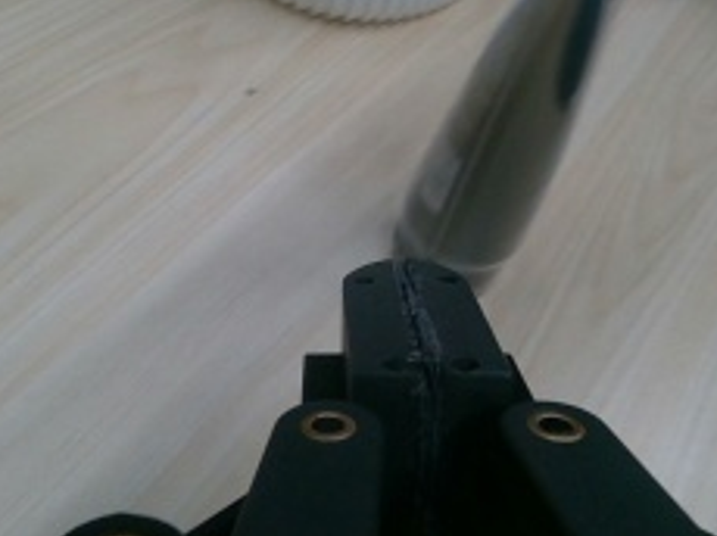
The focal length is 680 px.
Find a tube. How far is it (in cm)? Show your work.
Position in the image: (506, 132)
Edges: (485, 54), (580, 101)
Size in pixels = √((580 − 485)² + (101 − 54)²) = 106 px
Physical size ≈ 2.5 cm
Depth = focal length × physical size / size in pixels = 680 × 2.5 / 106 = 16.0 cm
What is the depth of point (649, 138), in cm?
28.2
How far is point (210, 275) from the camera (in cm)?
21.2
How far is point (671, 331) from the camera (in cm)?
22.8
